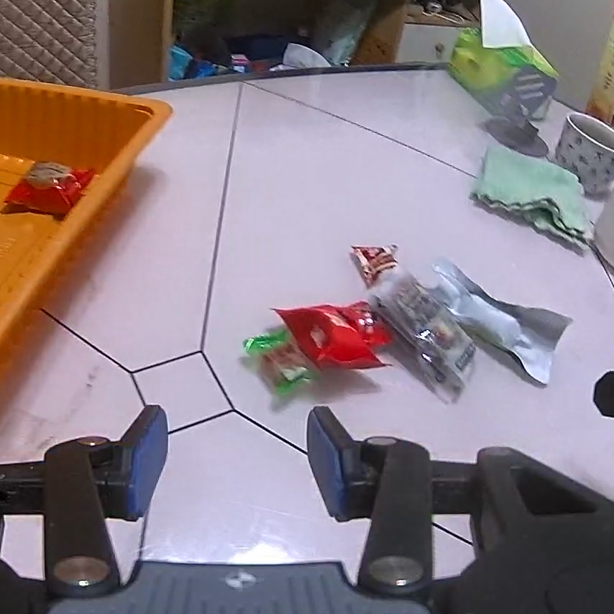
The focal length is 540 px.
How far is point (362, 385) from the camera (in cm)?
31.2
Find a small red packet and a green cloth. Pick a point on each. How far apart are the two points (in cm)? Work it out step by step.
Small red packet: pixel (51, 187), depth ≈ 37.0 cm
Green cloth: pixel (534, 190), depth ≈ 45.2 cm
Gap in the image plane ≈ 42.0 cm
Depth gap = 45.2 − 37.0 = 8.2 cm
Distance = √(gap in the image plane² + depth gap²) = √(42.0² + 8.2²) = 42.8 cm
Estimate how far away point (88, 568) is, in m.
0.06
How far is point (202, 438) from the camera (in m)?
0.28
